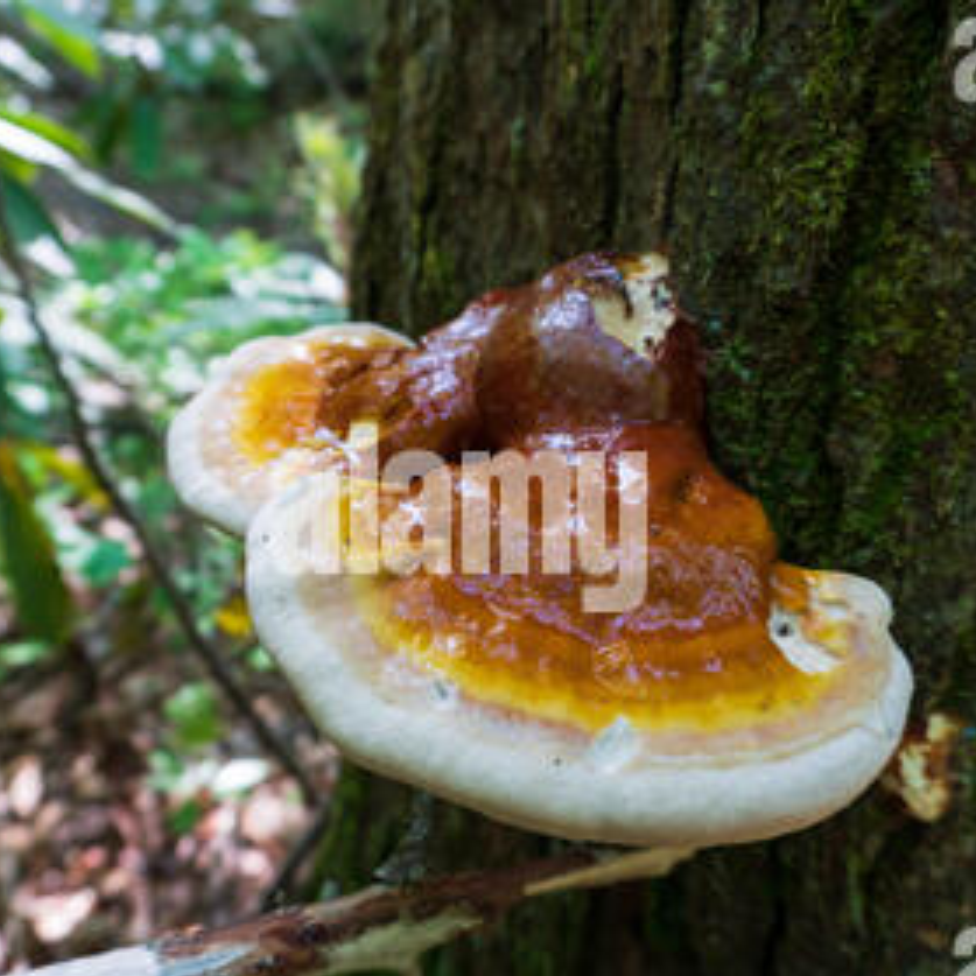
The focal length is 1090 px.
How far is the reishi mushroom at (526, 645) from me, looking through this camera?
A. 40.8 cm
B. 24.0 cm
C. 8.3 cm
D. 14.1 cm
B
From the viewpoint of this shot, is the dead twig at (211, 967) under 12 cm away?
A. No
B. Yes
A
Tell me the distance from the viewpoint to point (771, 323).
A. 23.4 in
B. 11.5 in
B
